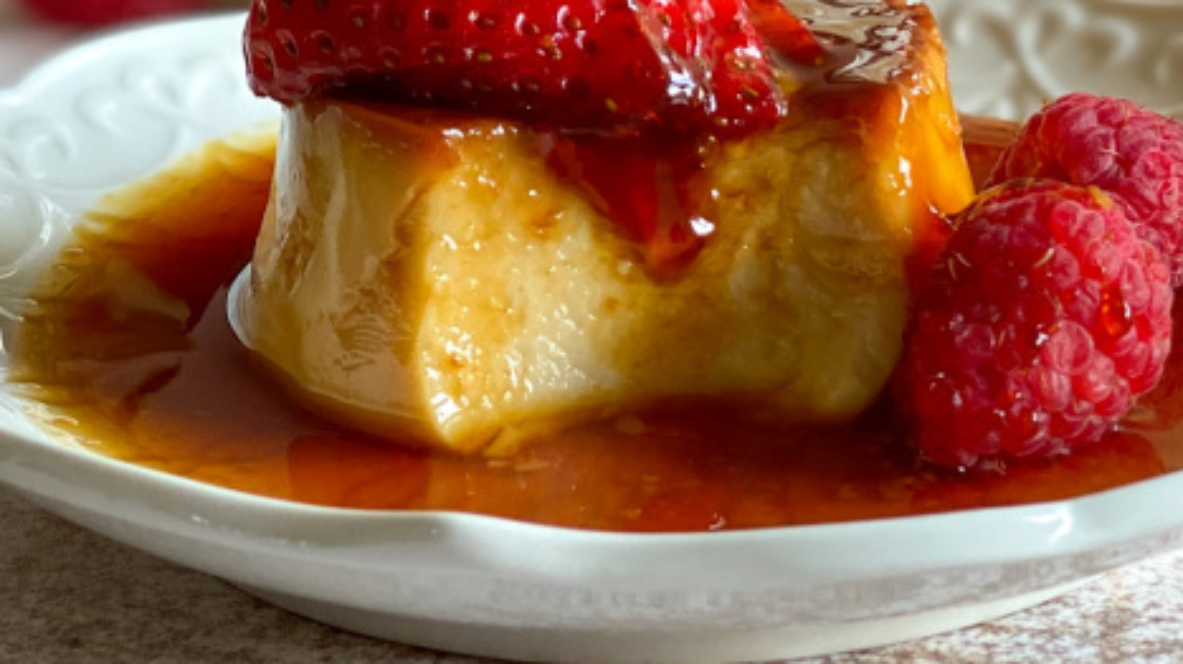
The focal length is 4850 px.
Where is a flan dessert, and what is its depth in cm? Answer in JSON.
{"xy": [616, 244], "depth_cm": 43.5}
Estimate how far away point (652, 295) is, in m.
0.436
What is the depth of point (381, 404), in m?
0.430
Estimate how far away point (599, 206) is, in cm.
43.3
